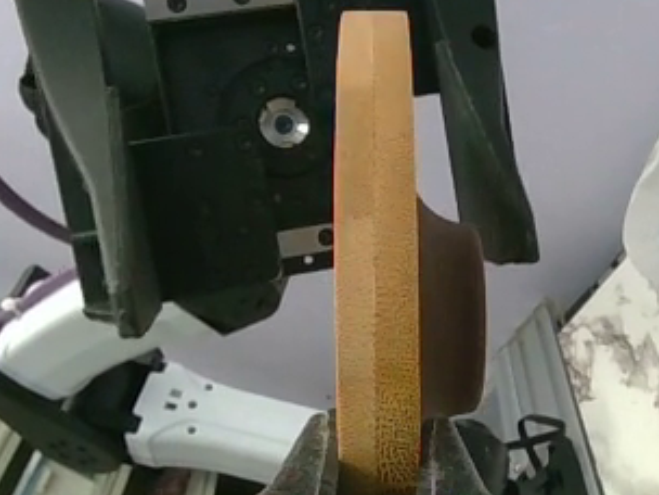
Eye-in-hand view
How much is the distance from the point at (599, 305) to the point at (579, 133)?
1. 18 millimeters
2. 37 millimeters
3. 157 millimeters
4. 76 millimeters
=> 3
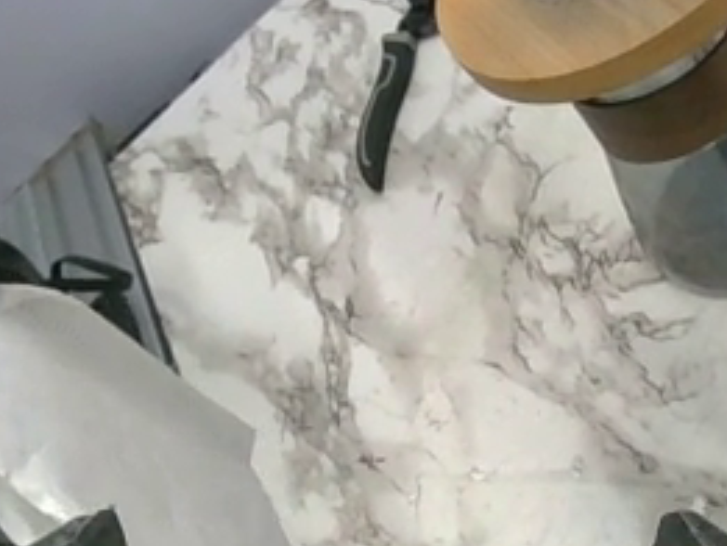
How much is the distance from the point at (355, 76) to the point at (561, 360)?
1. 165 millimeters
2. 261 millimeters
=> 2
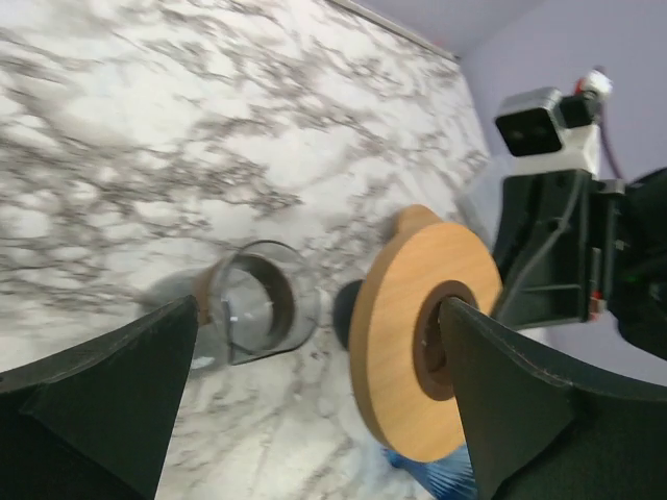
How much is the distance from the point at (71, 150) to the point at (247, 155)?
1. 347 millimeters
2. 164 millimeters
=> 2
